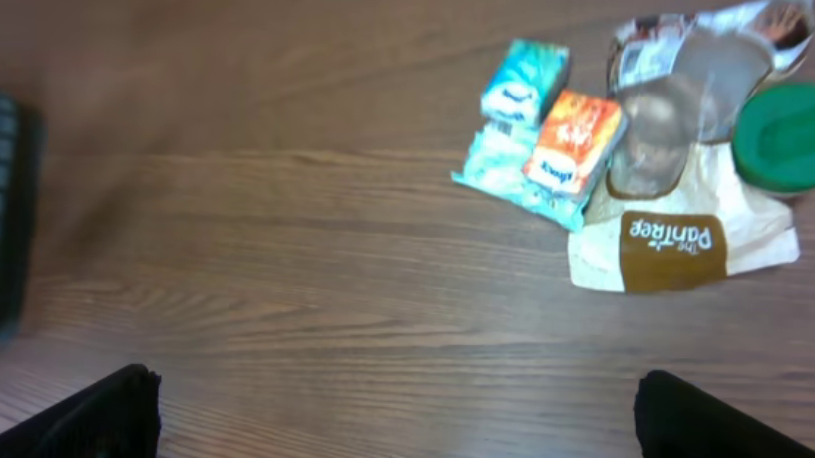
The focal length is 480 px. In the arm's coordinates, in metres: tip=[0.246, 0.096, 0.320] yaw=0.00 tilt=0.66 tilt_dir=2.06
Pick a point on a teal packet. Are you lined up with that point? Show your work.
Teal packet: at (505, 141)
Spot straight below the gripper: (542, 311)
Gap right in the image: about -0.025 m
Gap up in the image: about 0.144 m
Image right, in the arm's axes = (cos(yaw), sin(yaw)) = (cos(0.00), sin(0.00)) = (1.000, 0.000)
Image up, in the arm's axes = (-sin(yaw), cos(yaw)) = (0.000, 1.000)
Move = gap right * image right + gap up * image up = -0.025 * (1.000, 0.000) + 0.144 * (0.000, 1.000) = (-0.025, 0.144) m
Target = tip + move = (0.246, 0.096) + (-0.025, 0.144) = (0.221, 0.240) m
Distance to move = sqrt((-0.025)^2 + 0.144^2) = 0.146 m
Lined up (within 0.02 m)? 0.146 >= 0.02, so no
